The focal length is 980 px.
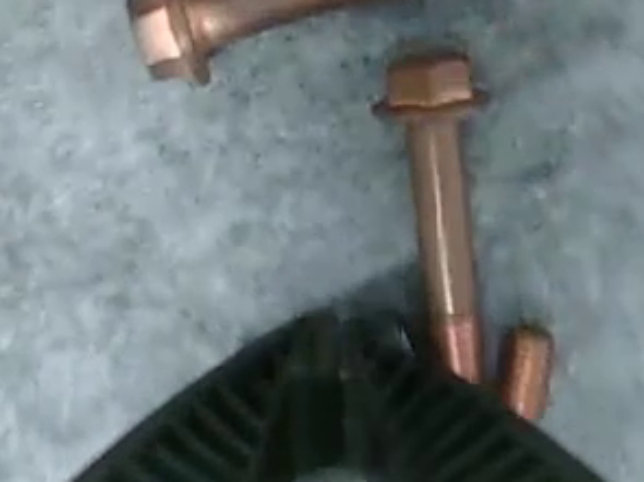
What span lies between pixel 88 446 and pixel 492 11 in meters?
0.112

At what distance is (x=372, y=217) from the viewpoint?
0.183 metres

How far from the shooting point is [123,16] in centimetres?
17.6

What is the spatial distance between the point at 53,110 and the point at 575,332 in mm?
105

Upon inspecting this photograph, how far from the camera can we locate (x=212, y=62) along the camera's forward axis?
0.583 feet

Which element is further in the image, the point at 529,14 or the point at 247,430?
the point at 529,14

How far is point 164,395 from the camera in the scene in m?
0.193

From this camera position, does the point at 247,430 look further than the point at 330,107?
No

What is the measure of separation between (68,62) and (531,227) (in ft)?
0.294

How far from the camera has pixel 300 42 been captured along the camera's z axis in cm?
17.6

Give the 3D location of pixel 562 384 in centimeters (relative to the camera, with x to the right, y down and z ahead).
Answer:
(4.6, 2.8, 19.0)

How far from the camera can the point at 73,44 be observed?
17.8 cm

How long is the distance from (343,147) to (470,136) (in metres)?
0.023

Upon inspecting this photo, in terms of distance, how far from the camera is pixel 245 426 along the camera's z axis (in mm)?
111

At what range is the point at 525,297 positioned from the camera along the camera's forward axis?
0.186m

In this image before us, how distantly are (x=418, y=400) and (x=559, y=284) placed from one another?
8.2cm

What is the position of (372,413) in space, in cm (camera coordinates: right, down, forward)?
(0.6, 1.9, 11.3)

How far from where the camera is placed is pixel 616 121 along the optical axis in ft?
0.583

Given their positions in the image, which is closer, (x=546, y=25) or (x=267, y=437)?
(x=267, y=437)

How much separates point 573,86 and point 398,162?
0.035 metres

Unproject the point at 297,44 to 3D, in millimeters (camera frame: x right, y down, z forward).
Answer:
(-4, -35, 176)
